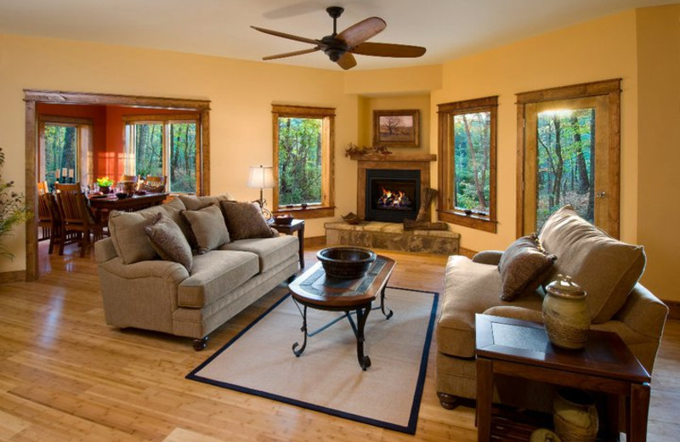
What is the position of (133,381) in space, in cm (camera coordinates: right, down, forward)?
(-131, 102, 265)

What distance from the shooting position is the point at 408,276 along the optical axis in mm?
5109

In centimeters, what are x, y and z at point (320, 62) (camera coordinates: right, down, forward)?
(-29, -232, 612)

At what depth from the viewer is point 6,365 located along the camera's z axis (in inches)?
112

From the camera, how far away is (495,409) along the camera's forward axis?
2.32 metres

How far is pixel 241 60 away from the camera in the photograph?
595cm

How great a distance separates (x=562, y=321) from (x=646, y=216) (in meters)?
2.94

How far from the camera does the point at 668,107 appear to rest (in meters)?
3.81

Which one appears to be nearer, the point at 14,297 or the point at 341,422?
the point at 341,422

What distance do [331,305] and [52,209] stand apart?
18.6ft

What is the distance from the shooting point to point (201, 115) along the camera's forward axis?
5.85 meters

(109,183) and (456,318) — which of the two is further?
(109,183)

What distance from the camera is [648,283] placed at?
13.0 ft

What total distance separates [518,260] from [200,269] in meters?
2.36

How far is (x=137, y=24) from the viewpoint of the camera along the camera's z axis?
173 inches

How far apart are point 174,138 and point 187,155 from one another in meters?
0.47

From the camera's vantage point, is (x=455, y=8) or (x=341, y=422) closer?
(x=341, y=422)

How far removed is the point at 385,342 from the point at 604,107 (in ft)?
10.8

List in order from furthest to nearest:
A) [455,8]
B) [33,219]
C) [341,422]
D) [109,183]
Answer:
[109,183]
[33,219]
[455,8]
[341,422]

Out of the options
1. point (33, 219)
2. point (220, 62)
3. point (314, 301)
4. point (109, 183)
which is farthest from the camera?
point (109, 183)

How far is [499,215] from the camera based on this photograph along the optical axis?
18.1ft

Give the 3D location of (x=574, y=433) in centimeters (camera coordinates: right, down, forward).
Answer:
(102, 92, 182)

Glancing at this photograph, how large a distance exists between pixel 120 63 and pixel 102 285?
126 inches
